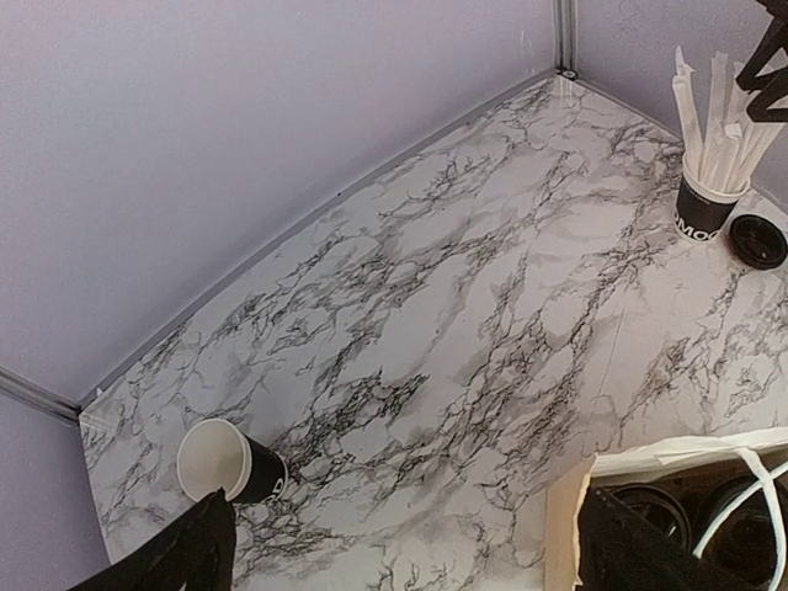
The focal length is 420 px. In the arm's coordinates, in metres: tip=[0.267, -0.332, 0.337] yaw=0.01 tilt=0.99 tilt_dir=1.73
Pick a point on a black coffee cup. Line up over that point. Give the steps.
Black coffee cup: pixel (217, 456)
Where the gripper would land: (481, 524)
Gap right in the image ≈ -0.245 m
Gap up in the image ≈ 0.058 m
Image right, in the arm's axes = (cos(yaw), sin(yaw)) = (cos(0.01), sin(0.01)) = (1.000, 0.010)
Image up, in the arm's axes = (-sin(yaw), cos(yaw)) = (-0.010, 1.000)
Move = gap right × image right + gap up × image up = -0.245 × (1.000, 0.010) + 0.058 × (-0.010, 1.000) = (-0.246, 0.056) m
New position = tip + move = (0.267, -0.332) + (-0.246, 0.056) = (0.021, -0.276) m
Distance to move = √((-0.246)² + 0.056²) = 0.252 m
Lined up to begin with (within 0.02 m)? 0.252 ≥ 0.02, so no
